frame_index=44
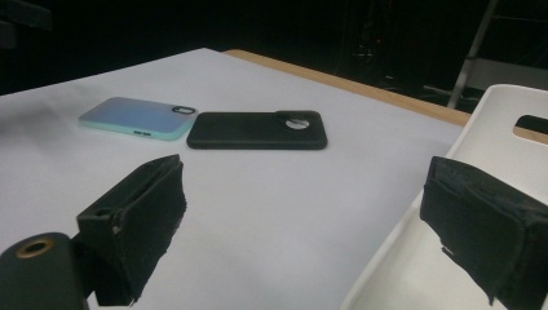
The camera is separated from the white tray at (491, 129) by 0.250 meters.
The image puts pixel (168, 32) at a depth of 1.161 meters.
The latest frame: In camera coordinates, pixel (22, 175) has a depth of 0.286 meters.
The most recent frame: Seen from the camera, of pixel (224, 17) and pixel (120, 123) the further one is pixel (224, 17).
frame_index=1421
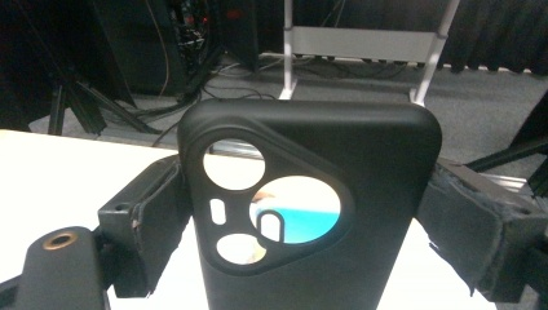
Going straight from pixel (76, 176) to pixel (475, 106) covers 1.855 meters.
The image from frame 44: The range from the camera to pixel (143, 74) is 0.518 meters.
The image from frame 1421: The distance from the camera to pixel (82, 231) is 0.064 meters.
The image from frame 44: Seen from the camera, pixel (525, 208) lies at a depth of 0.061 meters.
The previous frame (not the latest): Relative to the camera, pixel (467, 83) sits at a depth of 1.428 meters.
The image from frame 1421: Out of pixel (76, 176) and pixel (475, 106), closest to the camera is pixel (76, 176).
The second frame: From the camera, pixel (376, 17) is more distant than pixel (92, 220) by 1.279 meters.
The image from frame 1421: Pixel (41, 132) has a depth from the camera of 1.340 meters.
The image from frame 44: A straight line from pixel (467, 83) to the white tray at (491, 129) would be 1.466 meters long.
